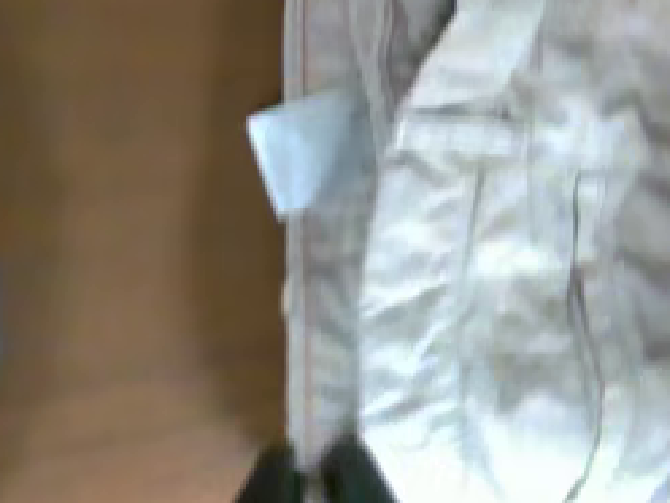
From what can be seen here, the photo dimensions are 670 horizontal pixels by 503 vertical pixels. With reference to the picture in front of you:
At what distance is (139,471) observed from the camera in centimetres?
31.4

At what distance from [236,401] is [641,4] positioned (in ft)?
0.684

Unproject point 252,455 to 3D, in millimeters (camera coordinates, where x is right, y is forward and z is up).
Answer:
(-30, 326, -74)

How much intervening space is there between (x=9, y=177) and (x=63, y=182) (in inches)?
0.68

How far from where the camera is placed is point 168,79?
0.983ft

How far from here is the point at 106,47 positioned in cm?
29.2

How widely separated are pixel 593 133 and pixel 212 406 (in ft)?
0.559

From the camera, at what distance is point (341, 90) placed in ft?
0.998

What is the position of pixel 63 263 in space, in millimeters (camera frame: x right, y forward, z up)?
(-92, 297, -4)

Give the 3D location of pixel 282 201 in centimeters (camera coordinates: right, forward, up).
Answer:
(-1.9, 31.2, 1.8)

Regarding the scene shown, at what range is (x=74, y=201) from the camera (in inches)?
11.62

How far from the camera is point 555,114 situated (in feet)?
1.038

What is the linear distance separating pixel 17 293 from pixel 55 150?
0.162 feet

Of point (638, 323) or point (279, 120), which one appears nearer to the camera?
point (279, 120)

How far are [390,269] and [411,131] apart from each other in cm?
4.8

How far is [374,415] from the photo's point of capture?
0.304 m

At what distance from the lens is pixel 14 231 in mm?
290

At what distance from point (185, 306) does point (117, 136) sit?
6.4 centimetres

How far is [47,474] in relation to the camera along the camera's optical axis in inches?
11.98

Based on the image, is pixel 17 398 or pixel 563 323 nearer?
pixel 17 398
